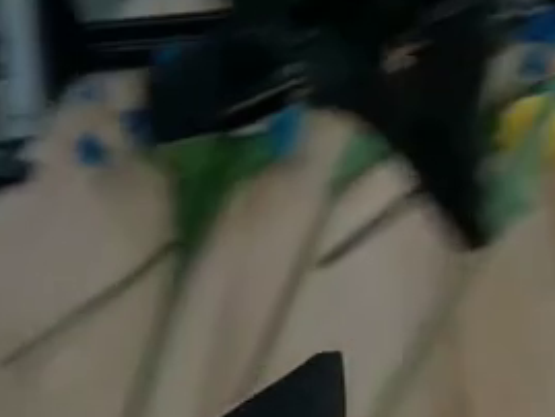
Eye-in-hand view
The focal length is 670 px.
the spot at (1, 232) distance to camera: 51.4 cm.
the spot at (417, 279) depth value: 39.1 cm.
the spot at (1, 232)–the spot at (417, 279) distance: 29.6 cm.
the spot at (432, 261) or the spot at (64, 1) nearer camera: The spot at (432, 261).
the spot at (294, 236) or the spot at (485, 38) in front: The spot at (485, 38).
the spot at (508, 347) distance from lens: 33.6 cm.
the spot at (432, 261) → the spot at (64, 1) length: 43.3 cm.
